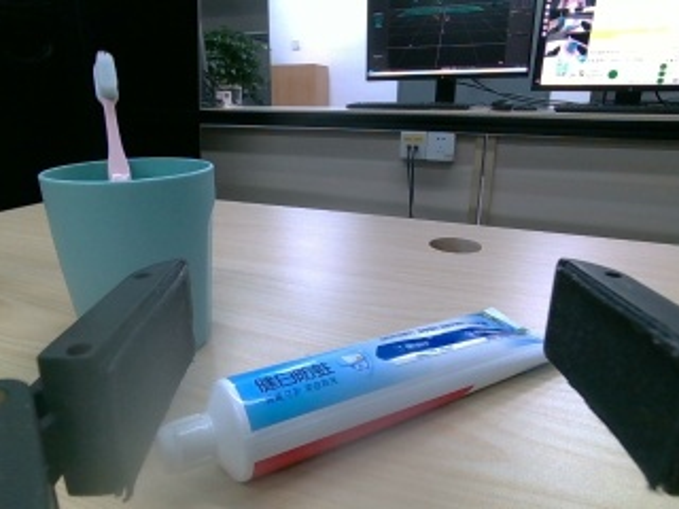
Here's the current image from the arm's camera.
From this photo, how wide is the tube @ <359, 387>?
~3.8 cm
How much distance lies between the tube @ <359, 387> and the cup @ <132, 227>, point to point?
~12.6 cm
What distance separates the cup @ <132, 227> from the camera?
~21.3 cm
